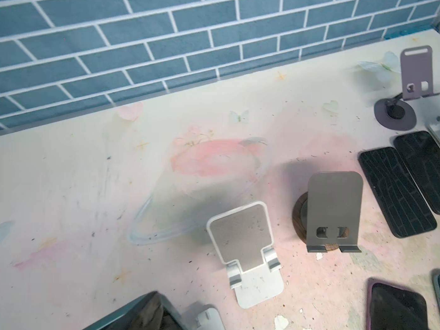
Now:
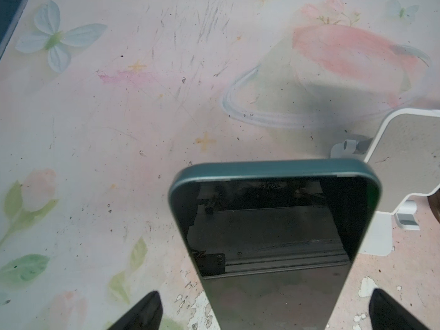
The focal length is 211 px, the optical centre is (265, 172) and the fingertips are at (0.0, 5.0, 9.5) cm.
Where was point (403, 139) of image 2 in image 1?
[226, 230]
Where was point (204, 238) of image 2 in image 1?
out of view
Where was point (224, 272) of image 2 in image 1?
out of view
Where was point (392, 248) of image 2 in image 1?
[286, 283]
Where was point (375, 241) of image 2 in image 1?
[270, 286]
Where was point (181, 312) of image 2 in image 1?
out of view
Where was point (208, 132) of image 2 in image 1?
[124, 266]
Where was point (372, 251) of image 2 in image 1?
[271, 294]
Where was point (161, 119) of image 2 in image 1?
[80, 276]
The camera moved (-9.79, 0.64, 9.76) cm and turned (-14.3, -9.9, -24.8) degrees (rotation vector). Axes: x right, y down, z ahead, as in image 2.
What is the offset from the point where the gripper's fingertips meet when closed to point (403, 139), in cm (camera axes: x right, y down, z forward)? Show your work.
Match in image 1: (226, 230)
Lens distortion: small
Without the rotation = (226, 230) rotated by (14.3, 9.9, 24.8) degrees = (254, 164)
Shift in x = 254 − 403 = -149 px
Pixels from centre = 254 − 265 = -11 px
Depth = (focal length × move right − pixels from centre × move ahead) / shift = (211 × (-9.79) − (-11) × 9.76) / (-149) = (-2065.69 − (-107.36)) / (-149) = -1958.33 / (-149) = 13.1 cm
Right of the camera ≈ 8.6 cm
Down from the camera ≈ -1.9 cm
From the fingertips = (right, down, depth) − fingertips = (8.6, -1.9, 13.1) − (0.0, 5.0, 9.5) = (8.6, -6.9, 3.6) cm
Between the fingers? no
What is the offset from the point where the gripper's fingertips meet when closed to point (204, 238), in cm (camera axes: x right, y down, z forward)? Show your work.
Match in image 1: out of view, so can't triangulate
Estimated depth ≈ 7.7 cm
Right of the camera ≈ -2.2 cm
Down from the camera ≈ 2.2 cm
From the fingertips = (right, down, depth) − fingertips = (-2.2, 2.2, 7.7) − (0.0, 5.0, 9.5) = (-2.2, -2.8, -1.8) cm
Between the fingers? no
